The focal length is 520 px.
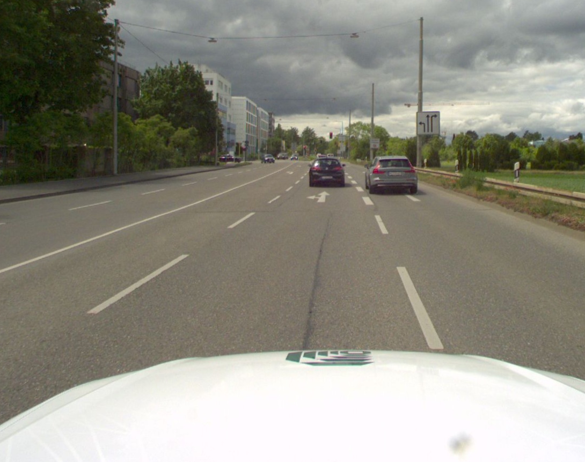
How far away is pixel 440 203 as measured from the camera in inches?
628

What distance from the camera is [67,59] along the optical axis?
30480 millimetres

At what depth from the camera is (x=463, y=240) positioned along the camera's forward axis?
29.4ft

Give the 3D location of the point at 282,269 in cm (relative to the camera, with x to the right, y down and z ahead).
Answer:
(-11, 48, 719)

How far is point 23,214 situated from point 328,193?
33.9ft

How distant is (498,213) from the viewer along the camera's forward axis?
12.9 m

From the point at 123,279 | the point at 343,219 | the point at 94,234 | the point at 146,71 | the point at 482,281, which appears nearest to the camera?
the point at 482,281

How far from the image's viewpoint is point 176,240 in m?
9.64

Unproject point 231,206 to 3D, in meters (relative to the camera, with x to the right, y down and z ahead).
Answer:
(-1.80, -0.76, 15.87)

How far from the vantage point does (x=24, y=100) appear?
2986 centimetres

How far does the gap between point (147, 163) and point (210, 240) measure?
42.4m

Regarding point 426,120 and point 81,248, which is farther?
point 426,120

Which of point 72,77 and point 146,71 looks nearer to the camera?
point 72,77

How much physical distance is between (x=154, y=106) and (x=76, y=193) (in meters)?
40.2

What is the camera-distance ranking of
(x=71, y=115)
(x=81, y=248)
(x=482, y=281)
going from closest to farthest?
(x=482, y=281), (x=81, y=248), (x=71, y=115)

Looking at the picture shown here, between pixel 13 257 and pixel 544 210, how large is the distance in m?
9.94

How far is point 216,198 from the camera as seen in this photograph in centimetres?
1887

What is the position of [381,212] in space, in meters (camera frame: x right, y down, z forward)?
(2.40, -0.52, 13.67)

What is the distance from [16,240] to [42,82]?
22920mm

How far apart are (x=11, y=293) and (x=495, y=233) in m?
7.74

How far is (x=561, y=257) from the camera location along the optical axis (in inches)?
293

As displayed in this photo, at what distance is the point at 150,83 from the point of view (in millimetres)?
63954

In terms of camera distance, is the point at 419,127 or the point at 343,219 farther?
the point at 419,127
